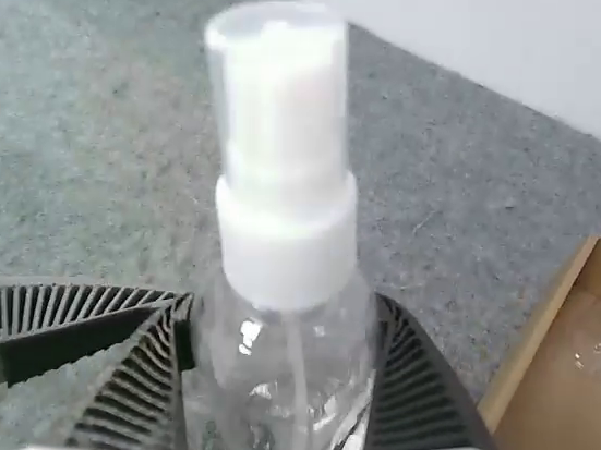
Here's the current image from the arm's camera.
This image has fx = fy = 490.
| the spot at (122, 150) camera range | 45 centimetres |
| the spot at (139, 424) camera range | 9 centimetres |
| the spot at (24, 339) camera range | 15 centimetres |
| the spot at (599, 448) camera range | 33 centimetres |
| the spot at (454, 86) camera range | 53 centimetres |
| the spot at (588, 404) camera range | 35 centimetres |
